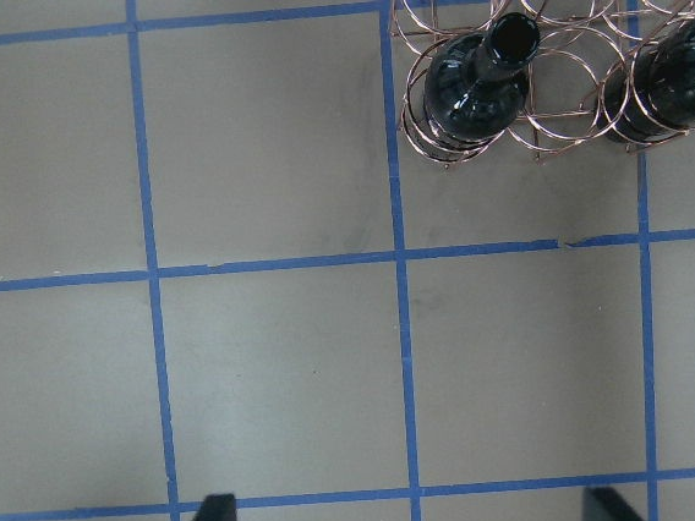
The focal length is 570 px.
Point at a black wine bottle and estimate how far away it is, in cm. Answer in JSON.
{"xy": [476, 88], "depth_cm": 36.0}
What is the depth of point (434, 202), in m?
0.55
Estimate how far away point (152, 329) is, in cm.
56.1
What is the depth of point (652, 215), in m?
0.55
